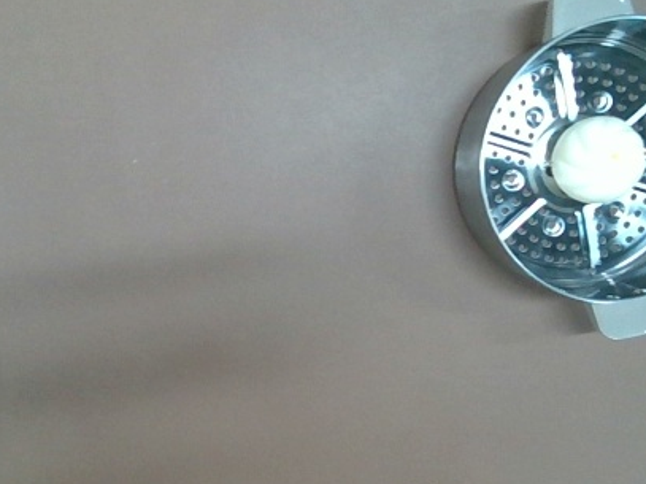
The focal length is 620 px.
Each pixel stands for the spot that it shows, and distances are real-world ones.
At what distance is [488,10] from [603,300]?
11.00 inches

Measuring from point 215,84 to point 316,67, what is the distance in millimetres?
96

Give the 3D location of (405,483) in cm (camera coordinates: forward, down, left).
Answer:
(63.5, 25.1, -8.5)

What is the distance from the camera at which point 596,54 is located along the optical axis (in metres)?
0.582

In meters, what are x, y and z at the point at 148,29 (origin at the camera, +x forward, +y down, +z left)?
(0.565, -0.197, 0.162)

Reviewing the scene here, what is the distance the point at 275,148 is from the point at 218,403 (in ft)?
0.859

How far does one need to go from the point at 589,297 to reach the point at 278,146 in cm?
30.7

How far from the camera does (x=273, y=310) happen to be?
604mm

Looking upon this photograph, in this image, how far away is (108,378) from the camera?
0.601 metres

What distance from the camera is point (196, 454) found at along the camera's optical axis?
0.616 m

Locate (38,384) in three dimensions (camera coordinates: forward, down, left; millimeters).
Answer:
(597, 146, 291)

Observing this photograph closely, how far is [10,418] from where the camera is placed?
23.58 inches

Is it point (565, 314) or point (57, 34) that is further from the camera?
point (565, 314)

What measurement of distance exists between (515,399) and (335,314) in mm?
203

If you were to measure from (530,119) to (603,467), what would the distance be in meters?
0.364

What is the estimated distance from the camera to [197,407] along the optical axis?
2.003ft

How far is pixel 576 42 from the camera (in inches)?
22.33

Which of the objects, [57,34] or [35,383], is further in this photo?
[35,383]

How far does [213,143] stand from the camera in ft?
1.908

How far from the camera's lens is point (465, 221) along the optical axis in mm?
607
